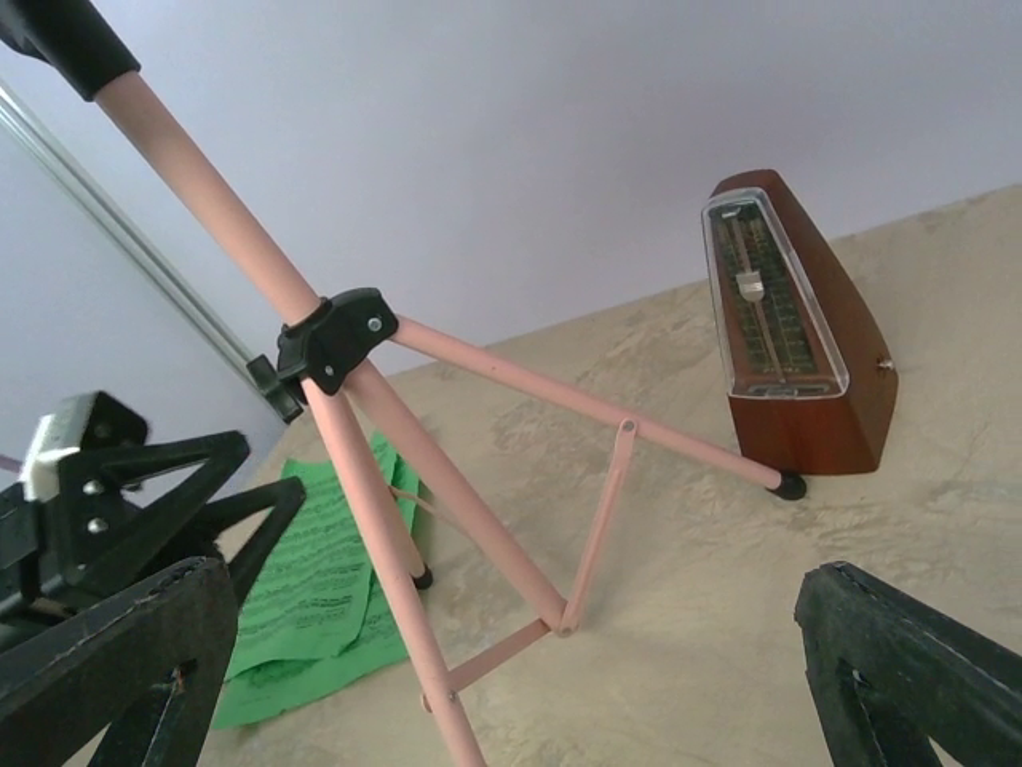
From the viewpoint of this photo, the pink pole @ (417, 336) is thirty centimetres away.
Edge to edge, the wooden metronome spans ten centimetres.
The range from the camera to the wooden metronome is forty centimetres.
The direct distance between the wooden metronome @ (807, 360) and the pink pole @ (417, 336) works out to twenty-five centimetres.
